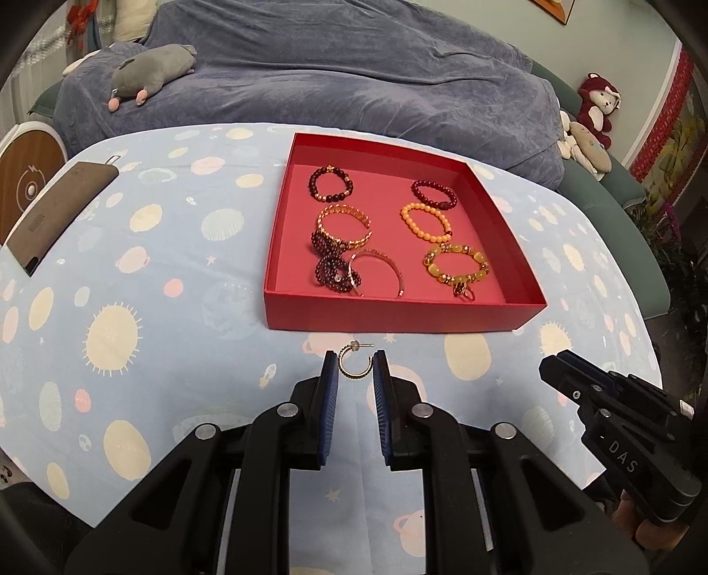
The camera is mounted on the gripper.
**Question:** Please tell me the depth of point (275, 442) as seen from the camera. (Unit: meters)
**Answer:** About 0.064 meters

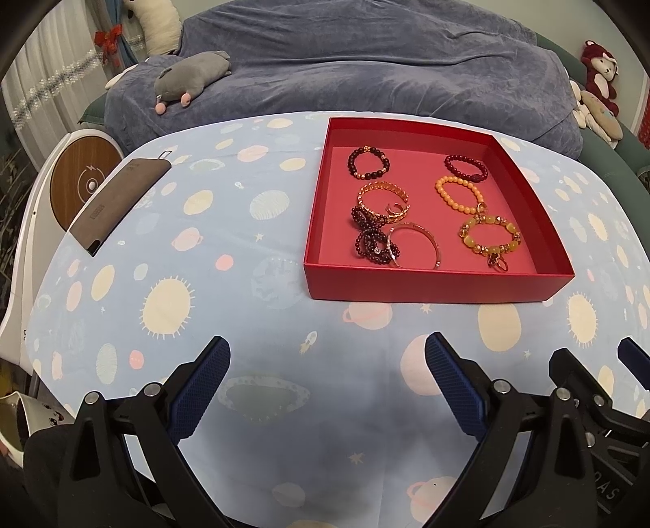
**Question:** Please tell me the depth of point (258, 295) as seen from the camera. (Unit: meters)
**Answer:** About 0.211 meters

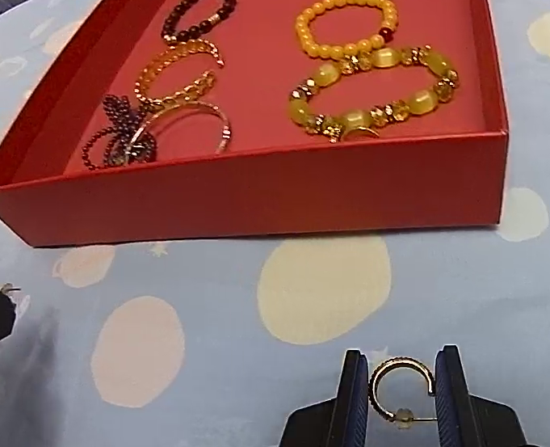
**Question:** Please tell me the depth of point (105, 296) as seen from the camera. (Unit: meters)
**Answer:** About 0.223 meters

